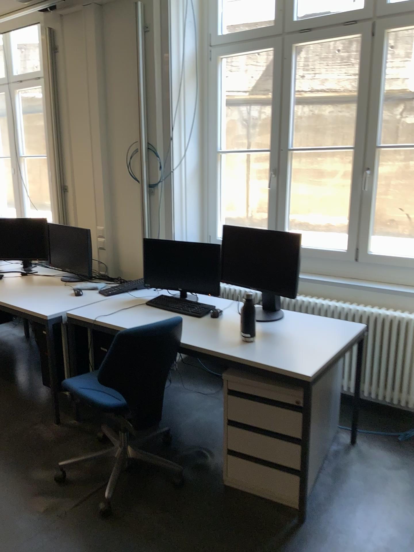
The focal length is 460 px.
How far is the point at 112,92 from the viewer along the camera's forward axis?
3.49 m

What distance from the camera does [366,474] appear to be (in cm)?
243

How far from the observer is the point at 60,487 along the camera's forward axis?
2328 mm

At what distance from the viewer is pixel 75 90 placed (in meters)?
3.69

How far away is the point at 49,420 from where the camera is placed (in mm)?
2945

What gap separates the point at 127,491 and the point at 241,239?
1.48 meters

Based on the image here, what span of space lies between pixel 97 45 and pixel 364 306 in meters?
2.75

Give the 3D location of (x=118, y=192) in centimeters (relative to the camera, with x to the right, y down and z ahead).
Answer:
(-70, -62, 366)

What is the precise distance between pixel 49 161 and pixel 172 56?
141 centimetres

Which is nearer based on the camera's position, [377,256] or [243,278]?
[243,278]

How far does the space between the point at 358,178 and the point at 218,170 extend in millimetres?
1284

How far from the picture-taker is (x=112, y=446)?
242cm

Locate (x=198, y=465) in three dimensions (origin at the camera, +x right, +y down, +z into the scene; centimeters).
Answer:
(-4, 106, 250)

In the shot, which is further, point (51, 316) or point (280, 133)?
point (280, 133)

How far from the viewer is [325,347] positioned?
2.29 m

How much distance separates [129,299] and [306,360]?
135cm

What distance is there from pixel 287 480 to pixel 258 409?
364mm

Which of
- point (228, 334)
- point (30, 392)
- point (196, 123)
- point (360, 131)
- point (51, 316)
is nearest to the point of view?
point (228, 334)

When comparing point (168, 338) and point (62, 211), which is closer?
point (168, 338)

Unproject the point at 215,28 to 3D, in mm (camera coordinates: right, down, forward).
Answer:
(72, -1838, 3490)

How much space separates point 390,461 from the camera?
2.55 meters

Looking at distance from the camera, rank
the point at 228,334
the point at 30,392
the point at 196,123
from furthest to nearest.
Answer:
the point at 196,123 → the point at 30,392 → the point at 228,334

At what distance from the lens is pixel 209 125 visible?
3.76 metres
